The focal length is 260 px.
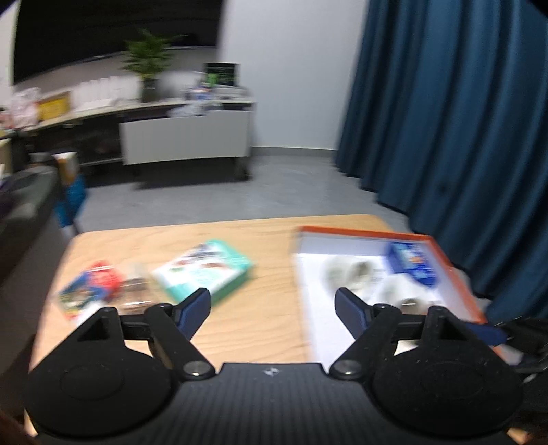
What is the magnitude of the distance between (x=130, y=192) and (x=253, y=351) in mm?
1235

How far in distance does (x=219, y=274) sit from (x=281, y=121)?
157.6 centimetres

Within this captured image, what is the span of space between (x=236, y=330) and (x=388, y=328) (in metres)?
0.221

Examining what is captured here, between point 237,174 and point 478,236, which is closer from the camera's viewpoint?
point 478,236

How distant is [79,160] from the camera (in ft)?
3.413

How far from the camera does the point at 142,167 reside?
1.421 m

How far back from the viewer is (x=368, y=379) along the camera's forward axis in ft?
0.186

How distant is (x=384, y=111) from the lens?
1270 mm

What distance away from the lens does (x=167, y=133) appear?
1031 millimetres

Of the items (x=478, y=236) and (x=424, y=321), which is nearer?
(x=424, y=321)

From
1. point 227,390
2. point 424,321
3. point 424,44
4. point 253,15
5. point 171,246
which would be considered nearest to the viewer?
point 227,390

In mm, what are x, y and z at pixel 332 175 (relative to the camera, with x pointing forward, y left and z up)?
(1683, -398, 402)

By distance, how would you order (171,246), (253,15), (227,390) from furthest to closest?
1. (253,15)
2. (171,246)
3. (227,390)

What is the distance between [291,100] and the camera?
5.082ft

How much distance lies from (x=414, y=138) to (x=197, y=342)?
4.484 feet

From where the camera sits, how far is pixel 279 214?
3.963ft

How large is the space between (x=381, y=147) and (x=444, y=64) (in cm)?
66.4

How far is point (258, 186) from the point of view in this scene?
1.401m

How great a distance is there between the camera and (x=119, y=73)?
105.7cm

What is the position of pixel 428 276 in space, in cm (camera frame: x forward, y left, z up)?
(32.3, -22.7, -6.3)

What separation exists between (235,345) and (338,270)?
149mm

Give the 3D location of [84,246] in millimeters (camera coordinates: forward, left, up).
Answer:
(331, 309, -21)

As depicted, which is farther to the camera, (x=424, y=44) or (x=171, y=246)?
(x=424, y=44)
